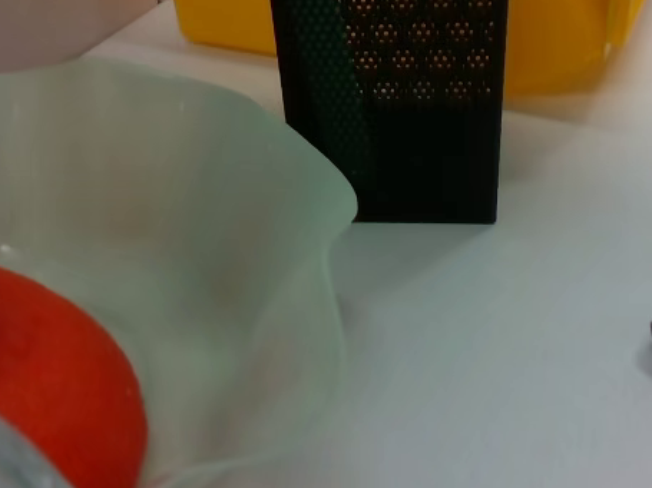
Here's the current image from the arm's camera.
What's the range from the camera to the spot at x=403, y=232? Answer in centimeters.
30.7 cm from the camera.

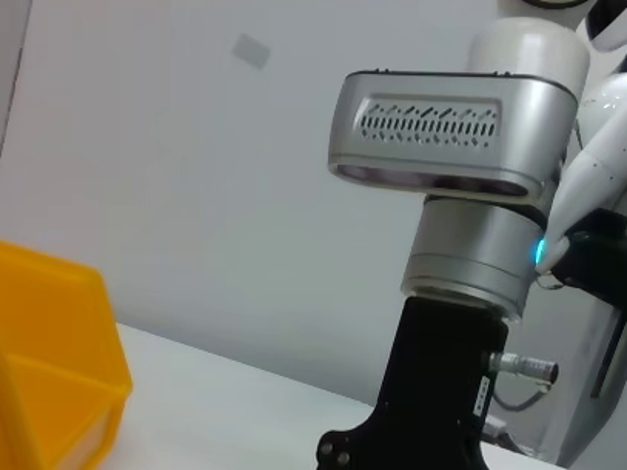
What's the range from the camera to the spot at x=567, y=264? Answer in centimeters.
196.7 cm from the camera.

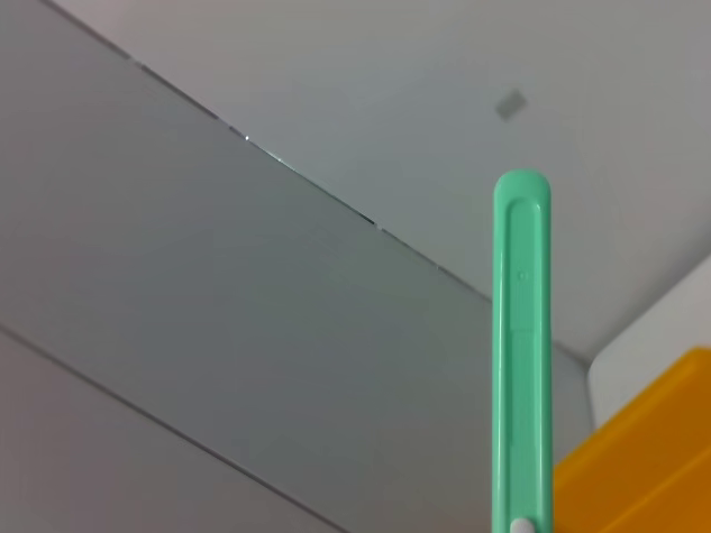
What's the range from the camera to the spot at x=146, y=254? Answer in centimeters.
56.2 cm from the camera.

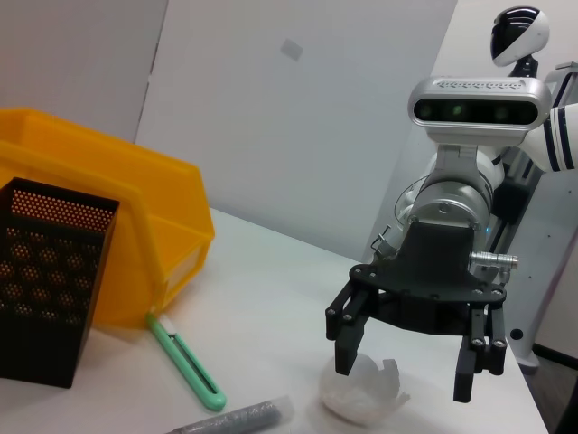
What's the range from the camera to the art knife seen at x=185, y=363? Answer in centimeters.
41.1 cm from the camera.

